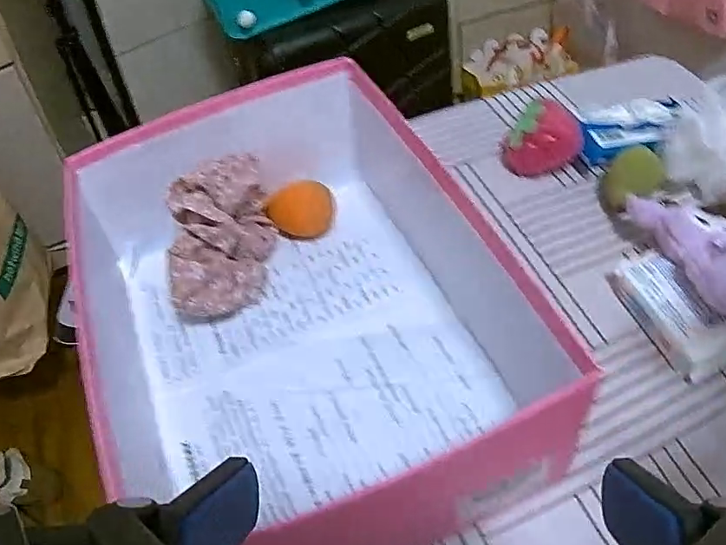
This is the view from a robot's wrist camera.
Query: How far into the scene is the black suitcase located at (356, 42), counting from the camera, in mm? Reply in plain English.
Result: Relative to the camera, the black suitcase located at (356, 42) sits at a depth of 951 mm.
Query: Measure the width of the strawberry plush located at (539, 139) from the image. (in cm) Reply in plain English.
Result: Edge to edge, the strawberry plush located at (539, 139) spans 5.1 cm.
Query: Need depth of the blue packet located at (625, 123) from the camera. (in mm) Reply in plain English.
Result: The blue packet located at (625, 123) is at a depth of 506 mm.
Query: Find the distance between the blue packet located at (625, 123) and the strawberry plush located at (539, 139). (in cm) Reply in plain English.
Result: A string stretched from the blue packet located at (625, 123) to the strawberry plush located at (539, 139) would measure 9.1 cm.
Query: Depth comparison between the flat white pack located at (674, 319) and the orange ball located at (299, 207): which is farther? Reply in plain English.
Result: In terms of distance to the camera, between the flat white pack located at (674, 319) and the orange ball located at (299, 207) the larger belongs to the orange ball.
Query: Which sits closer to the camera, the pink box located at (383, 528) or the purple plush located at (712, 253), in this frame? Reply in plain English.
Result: Between the pink box located at (383, 528) and the purple plush located at (712, 253), the one that comes first in depth is the pink box.
